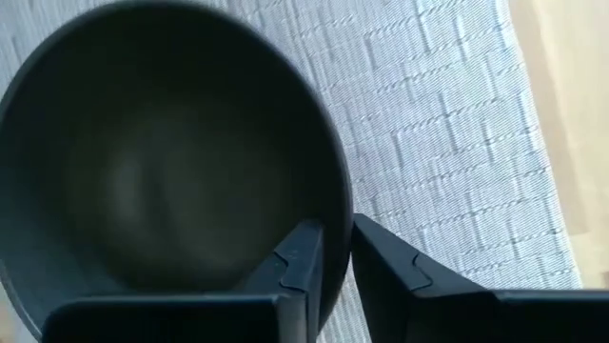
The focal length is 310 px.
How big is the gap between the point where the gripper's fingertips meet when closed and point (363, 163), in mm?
63

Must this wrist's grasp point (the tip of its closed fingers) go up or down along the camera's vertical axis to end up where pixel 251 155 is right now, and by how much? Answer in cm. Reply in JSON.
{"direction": "up", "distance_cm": 2.6}

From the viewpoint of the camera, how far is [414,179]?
16.2 centimetres

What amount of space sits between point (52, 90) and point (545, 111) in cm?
22.1

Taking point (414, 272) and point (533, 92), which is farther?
point (533, 92)

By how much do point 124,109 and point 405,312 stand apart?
145 mm

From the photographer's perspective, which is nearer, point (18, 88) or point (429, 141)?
point (18, 88)

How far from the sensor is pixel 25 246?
129mm

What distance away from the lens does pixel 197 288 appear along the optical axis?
150 millimetres

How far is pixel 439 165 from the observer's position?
0.525 ft

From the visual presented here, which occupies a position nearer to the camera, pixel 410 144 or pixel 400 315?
pixel 400 315

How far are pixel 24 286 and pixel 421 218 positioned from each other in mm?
180

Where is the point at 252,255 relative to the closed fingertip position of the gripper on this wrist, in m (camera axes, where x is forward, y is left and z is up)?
(0.043, 0.039, -0.022)

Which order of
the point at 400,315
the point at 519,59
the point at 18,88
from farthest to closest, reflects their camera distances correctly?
the point at 519,59 → the point at 18,88 → the point at 400,315

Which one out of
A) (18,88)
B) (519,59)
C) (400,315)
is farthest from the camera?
(519,59)

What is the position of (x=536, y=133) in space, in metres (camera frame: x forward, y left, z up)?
(0.152, -0.112, 0.019)

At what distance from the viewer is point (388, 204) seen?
16.5cm

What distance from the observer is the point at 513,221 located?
157mm

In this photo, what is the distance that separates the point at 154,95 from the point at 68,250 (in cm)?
8.1

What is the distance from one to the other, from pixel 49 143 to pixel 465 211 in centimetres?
19.8

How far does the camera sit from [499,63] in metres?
0.152

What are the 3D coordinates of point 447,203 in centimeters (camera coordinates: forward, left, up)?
(16.1, -7.1, -1.6)

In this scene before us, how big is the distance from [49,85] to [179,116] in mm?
50

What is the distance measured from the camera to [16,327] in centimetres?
20.4

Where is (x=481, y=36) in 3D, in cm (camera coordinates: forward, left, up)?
(15.3, -8.5, 6.7)

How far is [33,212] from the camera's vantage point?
13.3cm

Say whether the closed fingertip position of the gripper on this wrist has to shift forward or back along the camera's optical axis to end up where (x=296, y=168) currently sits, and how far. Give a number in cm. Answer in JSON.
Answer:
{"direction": "forward", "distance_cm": 3.2}
